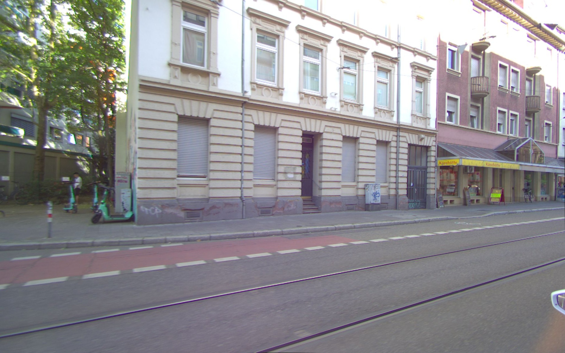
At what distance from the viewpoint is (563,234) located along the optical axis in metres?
8.54

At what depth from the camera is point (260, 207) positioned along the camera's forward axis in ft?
37.8

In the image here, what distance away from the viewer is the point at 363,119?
46.6 feet

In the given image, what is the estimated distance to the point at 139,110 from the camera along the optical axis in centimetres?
919

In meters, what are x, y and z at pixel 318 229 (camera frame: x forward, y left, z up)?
(9.34, -1.10, -1.59)

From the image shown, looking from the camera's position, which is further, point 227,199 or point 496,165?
point 496,165

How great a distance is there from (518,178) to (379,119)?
16459 millimetres

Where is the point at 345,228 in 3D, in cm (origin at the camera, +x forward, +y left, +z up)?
(977, -204, -161)

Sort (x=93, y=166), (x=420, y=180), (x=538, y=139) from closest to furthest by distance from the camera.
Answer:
(x=420, y=180)
(x=538, y=139)
(x=93, y=166)

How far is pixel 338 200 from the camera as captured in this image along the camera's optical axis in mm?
13534

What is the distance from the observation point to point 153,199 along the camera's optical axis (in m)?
9.46

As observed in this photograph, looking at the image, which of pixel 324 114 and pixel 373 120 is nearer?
pixel 324 114

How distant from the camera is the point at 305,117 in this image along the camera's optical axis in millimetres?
12610

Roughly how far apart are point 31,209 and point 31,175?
6.55 metres

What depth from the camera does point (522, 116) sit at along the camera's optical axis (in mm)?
23565

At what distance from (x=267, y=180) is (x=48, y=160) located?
759 inches

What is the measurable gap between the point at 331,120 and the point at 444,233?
6810mm

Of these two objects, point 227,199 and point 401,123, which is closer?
point 227,199

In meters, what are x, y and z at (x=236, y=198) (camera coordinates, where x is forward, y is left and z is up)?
(10.91, 1.80, -0.70)

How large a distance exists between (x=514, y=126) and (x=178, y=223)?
25625mm

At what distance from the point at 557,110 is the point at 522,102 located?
7.04m

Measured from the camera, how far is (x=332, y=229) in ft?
31.7

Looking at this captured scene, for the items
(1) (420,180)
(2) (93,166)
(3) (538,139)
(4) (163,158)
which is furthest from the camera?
(2) (93,166)
